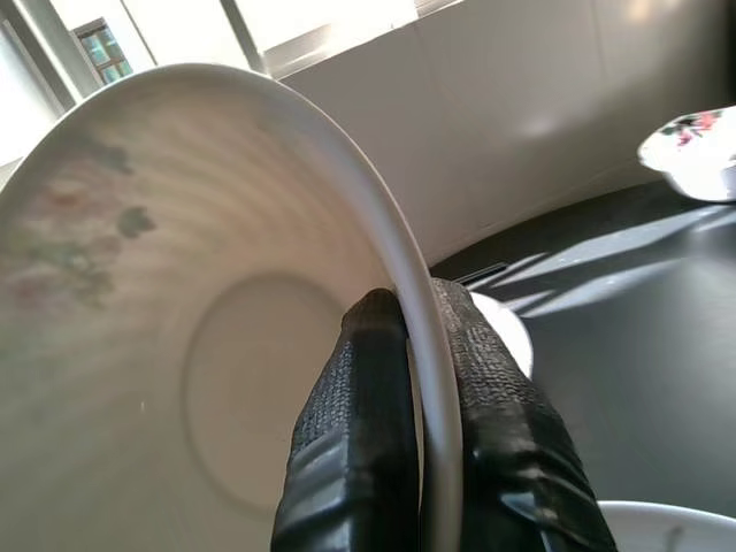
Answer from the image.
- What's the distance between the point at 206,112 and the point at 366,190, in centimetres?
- 3.9 cm
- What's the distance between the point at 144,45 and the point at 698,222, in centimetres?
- 59.7 cm
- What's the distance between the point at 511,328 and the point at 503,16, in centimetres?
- 35.2 cm
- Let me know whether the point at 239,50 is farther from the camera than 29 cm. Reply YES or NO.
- YES
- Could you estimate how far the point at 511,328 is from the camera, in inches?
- 12.2 in
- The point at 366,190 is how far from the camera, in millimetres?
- 70 mm
